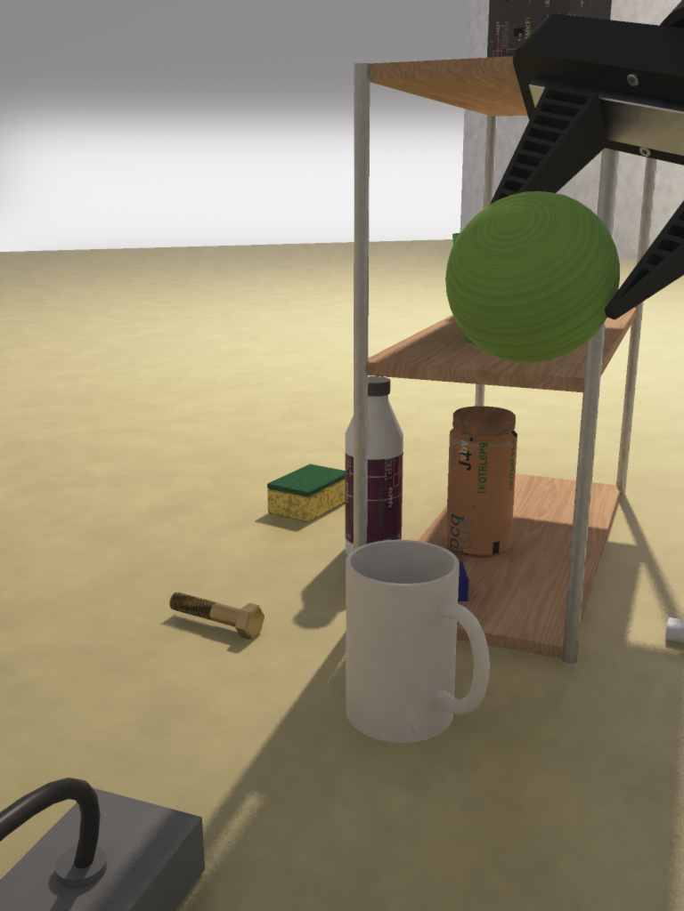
> Let me know the depth of the bottle at pixel (x=378, y=469).
A. 0.579 meters B. 0.853 meters C. 0.267 meters D. 0.393 meters
B
> Does the bolt at pixel (x=221, y=614) lie beyond 0.4 meters of the camera?
A. Yes B. No
A
> Work out how far the jar at pixel (x=481, y=481) is from the camera's viewpoint.
A. 1.478 meters B. 0.835 meters C. 2.616 meters D. 0.471 meters
B
> Measure the straight-line distance from the mug at pixel (x=407, y=641) to the spot at (x=516, y=259).
A. 0.337 meters B. 1.426 meters C. 0.693 meters
A
> Which one's further back, the mug at pixel (x=407, y=641) or the spot at (x=516, y=259)?
A. the mug at pixel (x=407, y=641) B. the spot at (x=516, y=259)
A
> Which of these is closer to the viewer: the spot at (x=28, y=412) or the spot at (x=565, y=52)?
A. the spot at (x=28, y=412) B. the spot at (x=565, y=52)
B
